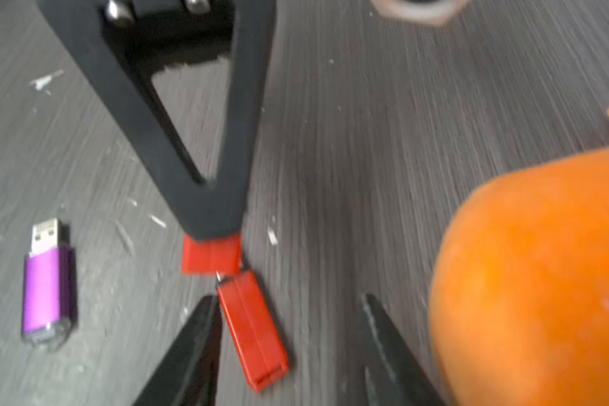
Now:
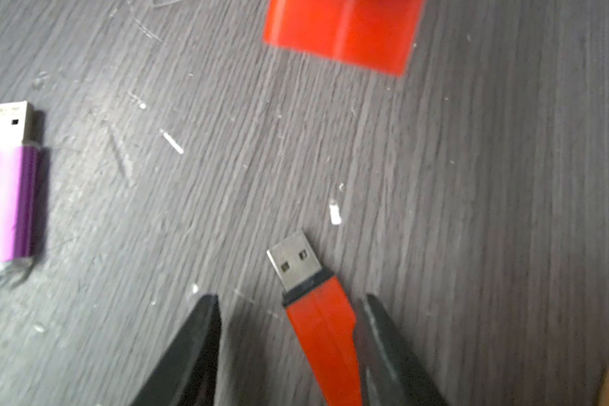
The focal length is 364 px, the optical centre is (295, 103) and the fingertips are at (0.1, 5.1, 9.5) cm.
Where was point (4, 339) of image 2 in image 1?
[56, 382]
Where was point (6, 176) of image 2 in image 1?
[49, 267]
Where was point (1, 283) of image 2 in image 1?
[50, 344]
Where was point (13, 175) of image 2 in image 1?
[54, 266]
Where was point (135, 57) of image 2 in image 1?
[126, 174]
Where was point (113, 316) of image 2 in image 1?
[132, 345]
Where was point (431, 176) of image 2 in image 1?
[331, 196]
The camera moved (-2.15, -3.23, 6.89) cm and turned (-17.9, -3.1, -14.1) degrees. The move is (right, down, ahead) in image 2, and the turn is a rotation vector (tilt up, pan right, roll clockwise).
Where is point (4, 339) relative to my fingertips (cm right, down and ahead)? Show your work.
Match in image 1: (56, 382)
Lens distortion: small
Without the rotation = (56, 382) rotated by (17.9, 3.1, 14.1) degrees = (75, 178)
Shift in y = 178 − 339 = -161 px
Pixels from centre = 178 − 103 = 75 px
Depth = (focal length × move down − pixels from centre × move ahead) ÷ shift = (364 × (-3.23) − 75 × 6.89) ÷ (-161) = (-1175.72 − 516.75) ÷ (-161) = -1692.47 ÷ (-161) = 10.5 cm
Right of the camera ≈ -8.4 cm
Down from the camera ≈ 6.3 cm
Offset = (right, down, depth) − fingertips = (-8.4, 6.3, 10.5) − (0.1, 5.1, 9.5) = (-8.5, 1.2, 1.0) cm
Would the fingertips close on that exact spot? no
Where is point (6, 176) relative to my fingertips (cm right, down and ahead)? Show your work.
Match in image 1: (49, 267)
Lens distortion: small, but non-square pixels can throw off triangulation
Estimated depth ≈ 10.8 cm
Right of the camera ≈ -8.6 cm
Down from the camera ≈ 2.0 cm
Offset = (right, down, depth) − fingertips = (-8.6, 2.0, 10.8) − (0.1, 5.1, 9.5) = (-8.7, -3.1, 1.3) cm
Would the fingertips close on that exact spot? no
